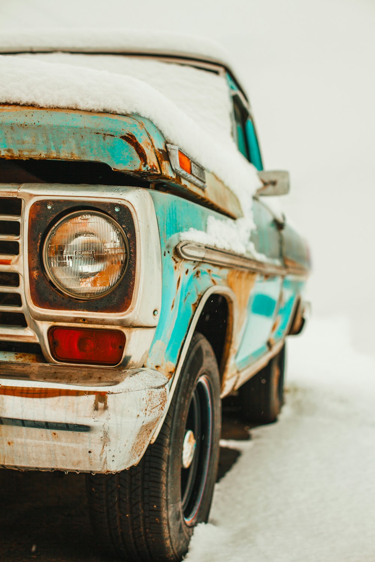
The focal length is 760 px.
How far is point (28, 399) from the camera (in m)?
1.599
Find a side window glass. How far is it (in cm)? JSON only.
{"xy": [243, 127], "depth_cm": 306.2}
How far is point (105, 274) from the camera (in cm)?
166.8
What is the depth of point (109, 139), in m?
1.658
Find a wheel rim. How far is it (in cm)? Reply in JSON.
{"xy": [199, 452], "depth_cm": 219.7}
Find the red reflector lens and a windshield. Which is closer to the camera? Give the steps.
Red reflector lens: pixel (86, 346), depth ~ 168.8 cm
Windshield: pixel (170, 82), depth ~ 266.5 cm
Comparison: 168.8 < 266.5
Closer to the camera: red reflector lens
